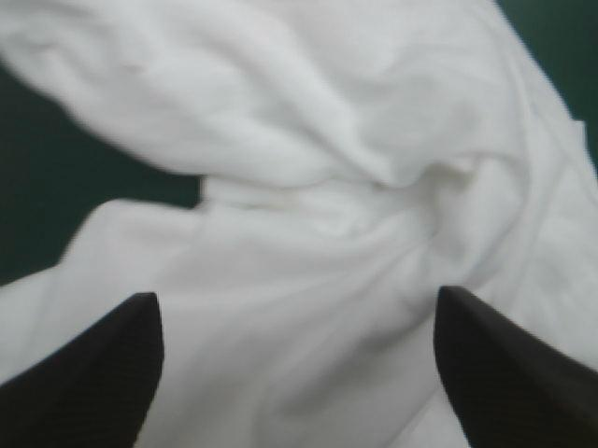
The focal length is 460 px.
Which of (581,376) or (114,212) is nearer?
(581,376)

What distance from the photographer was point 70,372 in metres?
0.080

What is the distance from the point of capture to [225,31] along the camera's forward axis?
17.5cm

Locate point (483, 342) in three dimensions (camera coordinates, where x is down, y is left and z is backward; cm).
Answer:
(2.8, -3.7, -9.3)

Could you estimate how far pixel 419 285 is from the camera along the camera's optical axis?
0.196m

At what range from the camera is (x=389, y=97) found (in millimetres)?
184

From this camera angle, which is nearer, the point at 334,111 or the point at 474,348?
the point at 474,348

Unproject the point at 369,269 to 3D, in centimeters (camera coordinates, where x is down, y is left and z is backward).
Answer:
(2.9, -3.2, -19.9)

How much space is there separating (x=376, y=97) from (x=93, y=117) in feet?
0.361

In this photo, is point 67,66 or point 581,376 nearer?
point 581,376

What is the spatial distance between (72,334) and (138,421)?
0.334 feet

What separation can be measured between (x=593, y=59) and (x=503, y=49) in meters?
0.036

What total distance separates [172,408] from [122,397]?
0.346ft

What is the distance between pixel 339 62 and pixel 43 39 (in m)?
0.112

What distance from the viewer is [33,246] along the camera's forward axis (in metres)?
0.189

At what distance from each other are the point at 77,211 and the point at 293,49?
10.9 cm

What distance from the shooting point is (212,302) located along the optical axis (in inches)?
7.64

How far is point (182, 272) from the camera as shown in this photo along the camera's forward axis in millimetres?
192

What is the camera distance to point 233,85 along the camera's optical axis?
0.593ft

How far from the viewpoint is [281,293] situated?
19.7 centimetres

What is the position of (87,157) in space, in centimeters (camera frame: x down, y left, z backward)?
(-1.7, 8.2, -18.3)
